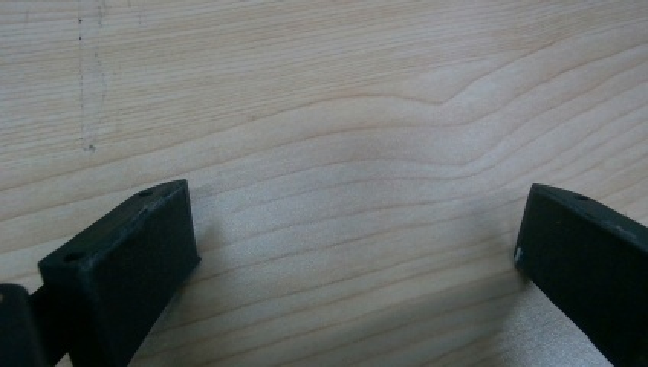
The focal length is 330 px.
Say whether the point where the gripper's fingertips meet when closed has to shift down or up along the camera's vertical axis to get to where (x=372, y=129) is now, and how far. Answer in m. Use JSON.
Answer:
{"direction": "up", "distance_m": 0.026}

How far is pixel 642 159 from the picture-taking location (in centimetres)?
11.1

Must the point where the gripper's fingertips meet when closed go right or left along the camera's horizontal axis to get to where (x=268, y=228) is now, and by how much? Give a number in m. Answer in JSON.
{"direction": "left", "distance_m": 0.026}

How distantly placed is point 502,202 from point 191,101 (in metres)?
0.110

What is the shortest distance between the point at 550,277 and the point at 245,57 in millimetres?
120

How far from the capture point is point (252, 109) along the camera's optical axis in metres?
0.118

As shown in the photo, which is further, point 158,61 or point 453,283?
point 158,61

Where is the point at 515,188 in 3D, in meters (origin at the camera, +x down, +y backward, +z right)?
(0.002, -0.106, 0.061)

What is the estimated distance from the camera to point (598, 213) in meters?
0.066

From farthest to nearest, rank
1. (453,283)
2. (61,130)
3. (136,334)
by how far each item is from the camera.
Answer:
(61,130), (453,283), (136,334)

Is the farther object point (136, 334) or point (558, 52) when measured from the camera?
point (558, 52)

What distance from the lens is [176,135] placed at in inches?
4.46

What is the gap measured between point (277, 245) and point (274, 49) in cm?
7.8

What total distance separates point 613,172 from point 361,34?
0.101 metres

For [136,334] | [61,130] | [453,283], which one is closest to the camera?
[136,334]

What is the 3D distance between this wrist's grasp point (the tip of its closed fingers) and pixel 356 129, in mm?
26

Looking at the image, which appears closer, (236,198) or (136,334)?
(136,334)

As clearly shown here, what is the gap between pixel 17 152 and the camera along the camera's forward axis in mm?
110

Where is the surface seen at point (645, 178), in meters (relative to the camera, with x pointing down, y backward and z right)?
(-0.002, -0.108, 0.105)

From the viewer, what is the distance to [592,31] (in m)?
0.135

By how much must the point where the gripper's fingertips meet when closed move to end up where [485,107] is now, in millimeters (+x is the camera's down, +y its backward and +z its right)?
(-35, -5, 48)

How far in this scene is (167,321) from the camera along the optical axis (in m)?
0.089

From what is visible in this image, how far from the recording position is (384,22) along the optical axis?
0.446 feet

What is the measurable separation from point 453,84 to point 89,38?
14.3 centimetres

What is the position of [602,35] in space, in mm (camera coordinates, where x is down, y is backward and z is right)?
(-60, -134, 113)

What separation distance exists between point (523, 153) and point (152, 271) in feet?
0.377

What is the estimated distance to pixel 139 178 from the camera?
0.350 ft
